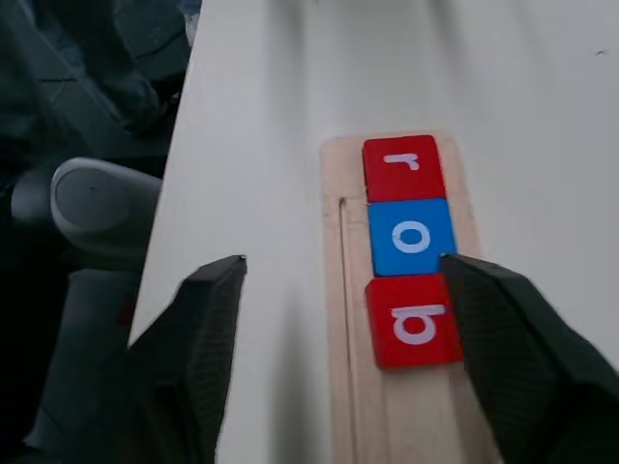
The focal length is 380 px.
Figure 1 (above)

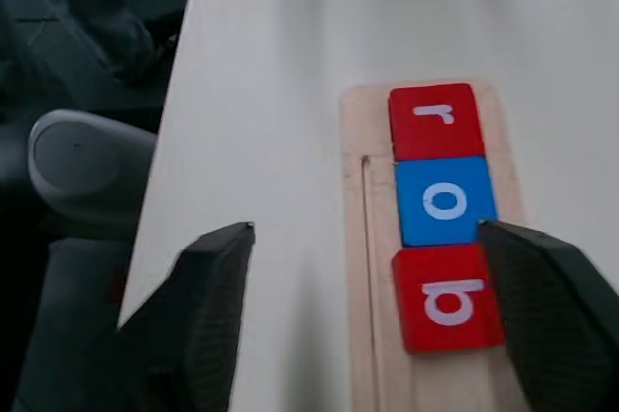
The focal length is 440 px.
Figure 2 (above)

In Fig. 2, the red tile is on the right.
